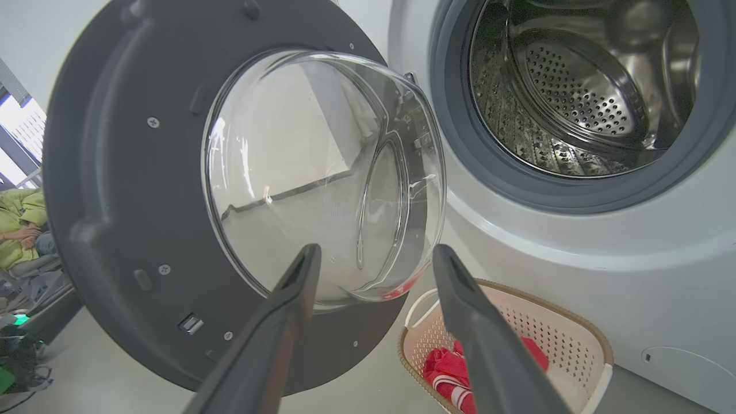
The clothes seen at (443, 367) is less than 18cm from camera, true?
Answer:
No
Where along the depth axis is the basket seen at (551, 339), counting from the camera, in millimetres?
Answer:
450
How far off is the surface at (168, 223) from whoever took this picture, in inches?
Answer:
7.8
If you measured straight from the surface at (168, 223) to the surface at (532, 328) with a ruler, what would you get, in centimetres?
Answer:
54.7
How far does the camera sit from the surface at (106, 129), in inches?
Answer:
7.1
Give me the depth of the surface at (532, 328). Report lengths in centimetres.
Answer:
47.4
